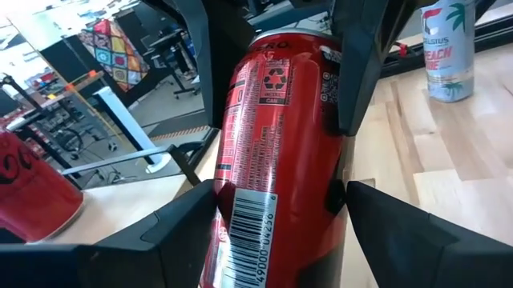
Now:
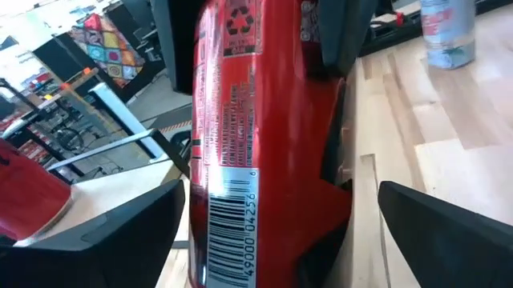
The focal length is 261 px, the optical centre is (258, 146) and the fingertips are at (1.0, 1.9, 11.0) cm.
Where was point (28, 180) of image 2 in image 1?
[46, 184]
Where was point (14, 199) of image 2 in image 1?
[32, 202]
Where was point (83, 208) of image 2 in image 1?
[94, 214]
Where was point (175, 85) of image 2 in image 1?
[211, 120]
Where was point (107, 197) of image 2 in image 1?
[118, 204]
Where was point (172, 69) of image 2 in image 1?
[210, 106]
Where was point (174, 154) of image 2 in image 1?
[186, 167]
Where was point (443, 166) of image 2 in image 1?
[440, 194]
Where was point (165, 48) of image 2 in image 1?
[205, 89]
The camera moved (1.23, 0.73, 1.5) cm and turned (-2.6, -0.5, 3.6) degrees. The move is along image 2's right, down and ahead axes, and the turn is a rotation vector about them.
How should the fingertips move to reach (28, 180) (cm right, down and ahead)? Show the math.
Match in image 1: (46, 184)
Lens distortion: small
Corrected for the turn = (46, 184) rotated by (2.6, 0.5, -3.6) degrees = (54, 185)
Disparity in x = 54 - 28 = 26 px
Pixels from centre = 54 - 258 = -204 px
Depth = (focal length × move right - pixels from centre × move ahead) / disparity = (261 × 1.23 - (-204) × 1.5) / 26 = (321.03 - (-306)) / 26 = 627.03 / 26 = 24.1 cm
Right of the camera ≈ -21.6 cm
Down from the camera ≈ 3.2 cm
From the fingertips = (right, down, depth) - fingertips = (-21.6, 3.2, 24.1) - (1.0, 1.9, 11.0) = (-22.6, 1.3, 13.1) cm
Between the fingers? no
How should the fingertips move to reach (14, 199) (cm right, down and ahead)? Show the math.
Match in image 1: (32, 202)
Lens distortion: small
Corrected for the turn = (32, 202) rotated by (2.6, 0.5, -3.6) degrees = (42, 203)
Disparity in x = 42 - 14 = 28 px
Pixels from centre = 42 - 258 = -216 px
Depth = (focal length × move right - pixels from centre × move ahead) / disparity = (261 × 1.23 - (-216) × 1.5) / 28 = (321.03 - (-324)) / 28 = 645.03 / 28 = 23.0 cm
Right of the camera ≈ -21.9 cm
Down from the camera ≈ 4.8 cm
From the fingertips = (right, down, depth) - fingertips = (-21.9, 4.8, 23.0) - (1.0, 1.9, 11.0) = (-22.9, 2.9, 12.0) cm
Between the fingers? no
